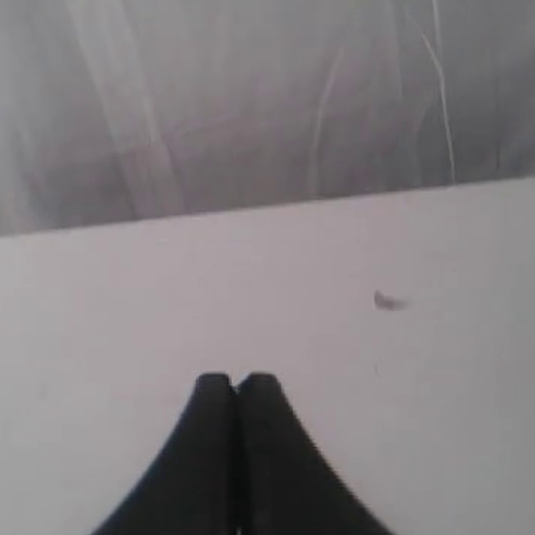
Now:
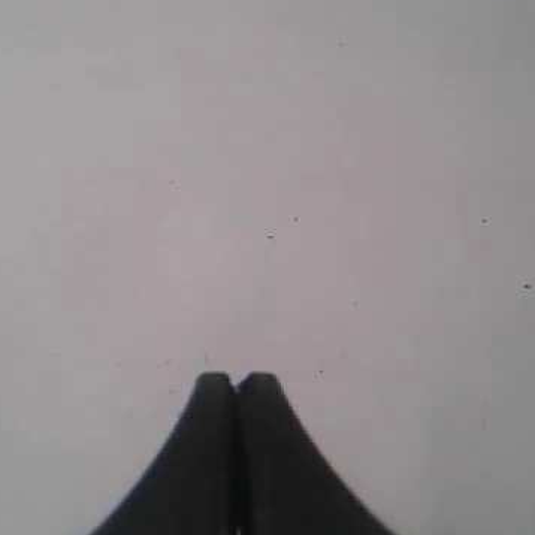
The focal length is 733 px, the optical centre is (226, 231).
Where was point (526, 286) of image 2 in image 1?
out of view
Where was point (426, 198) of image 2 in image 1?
out of view
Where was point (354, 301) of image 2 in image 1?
out of view
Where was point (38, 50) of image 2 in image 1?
[98, 374]
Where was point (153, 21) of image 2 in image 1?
[199, 346]
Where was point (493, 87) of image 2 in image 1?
[507, 421]
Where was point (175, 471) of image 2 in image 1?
on the gripper
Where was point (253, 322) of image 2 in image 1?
out of view
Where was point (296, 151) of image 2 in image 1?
hidden
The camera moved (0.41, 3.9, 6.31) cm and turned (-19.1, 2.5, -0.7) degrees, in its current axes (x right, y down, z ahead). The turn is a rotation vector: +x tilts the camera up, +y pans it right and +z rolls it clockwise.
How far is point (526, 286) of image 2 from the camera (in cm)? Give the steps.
In image 1: out of view, so can't triangulate
Depth ≈ 29.2 cm
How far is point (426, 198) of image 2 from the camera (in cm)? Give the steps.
In image 1: out of view, so can't triangulate
Depth ≈ 33.2 cm
